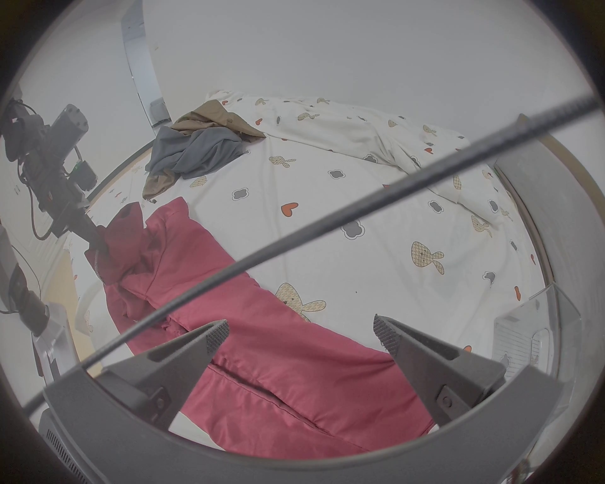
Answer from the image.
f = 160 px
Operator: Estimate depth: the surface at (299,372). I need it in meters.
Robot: Approximately 0.163 meters.
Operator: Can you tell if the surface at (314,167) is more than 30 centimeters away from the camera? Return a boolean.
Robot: True
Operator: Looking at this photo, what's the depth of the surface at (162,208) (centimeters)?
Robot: Approximately 29.5 centimeters.
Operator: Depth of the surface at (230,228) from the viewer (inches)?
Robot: Approximately 12.7 inches.
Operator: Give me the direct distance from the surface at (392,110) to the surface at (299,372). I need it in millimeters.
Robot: Approximately 1117 millimeters.
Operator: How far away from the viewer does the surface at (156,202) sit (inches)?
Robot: Approximately 15.4 inches.
